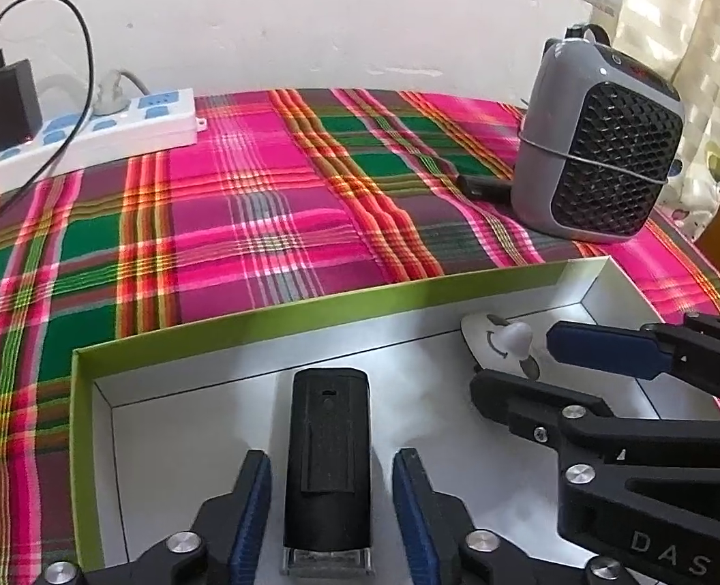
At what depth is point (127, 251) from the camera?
19.2cm

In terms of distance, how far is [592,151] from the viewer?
206mm

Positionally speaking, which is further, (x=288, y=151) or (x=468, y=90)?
(x=468, y=90)

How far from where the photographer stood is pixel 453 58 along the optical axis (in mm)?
486

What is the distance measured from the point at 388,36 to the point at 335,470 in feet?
1.615

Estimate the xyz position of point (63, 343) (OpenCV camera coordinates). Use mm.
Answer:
(-127, 18, 147)

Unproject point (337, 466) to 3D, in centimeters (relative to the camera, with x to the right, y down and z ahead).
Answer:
(-0.6, 4.9, 11.1)

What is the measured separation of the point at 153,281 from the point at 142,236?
3.8cm

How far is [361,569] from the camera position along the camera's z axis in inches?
3.69

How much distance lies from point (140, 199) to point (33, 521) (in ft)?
0.621

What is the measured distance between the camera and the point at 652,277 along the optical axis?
0.257 metres

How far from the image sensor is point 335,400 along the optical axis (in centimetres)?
12.7

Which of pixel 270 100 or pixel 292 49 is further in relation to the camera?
pixel 292 49

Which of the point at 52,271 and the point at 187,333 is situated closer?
the point at 187,333

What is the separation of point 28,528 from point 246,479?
0.292 feet

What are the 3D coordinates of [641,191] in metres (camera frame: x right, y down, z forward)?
(0.185, -0.074, 0.227)

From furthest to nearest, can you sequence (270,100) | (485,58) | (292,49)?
(485,58), (292,49), (270,100)

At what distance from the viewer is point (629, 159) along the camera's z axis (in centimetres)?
21.3

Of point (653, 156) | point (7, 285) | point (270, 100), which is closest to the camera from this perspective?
point (7, 285)

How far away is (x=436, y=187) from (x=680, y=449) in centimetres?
23.0

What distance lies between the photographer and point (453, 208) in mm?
253

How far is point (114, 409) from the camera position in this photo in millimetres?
130

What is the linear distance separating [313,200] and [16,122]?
243 millimetres
